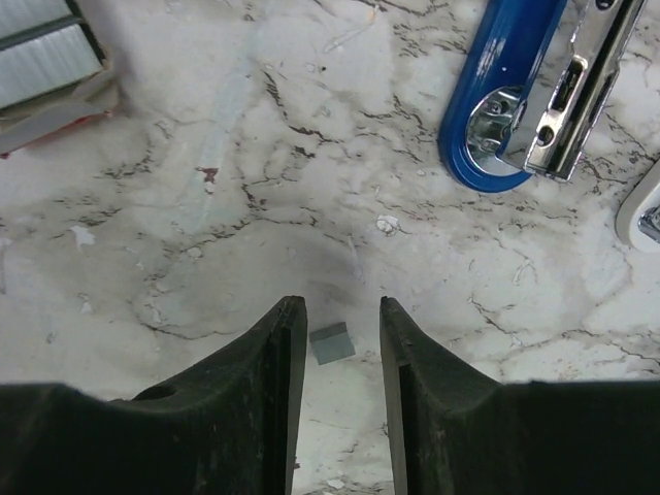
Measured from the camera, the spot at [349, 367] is 7 inches away.
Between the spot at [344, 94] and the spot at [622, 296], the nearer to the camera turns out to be the spot at [344, 94].
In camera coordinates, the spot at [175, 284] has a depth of 6 inches.
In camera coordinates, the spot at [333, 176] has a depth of 6 inches.
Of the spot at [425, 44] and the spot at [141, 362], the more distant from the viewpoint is the spot at [141, 362].
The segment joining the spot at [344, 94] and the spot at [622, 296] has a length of 6 inches.
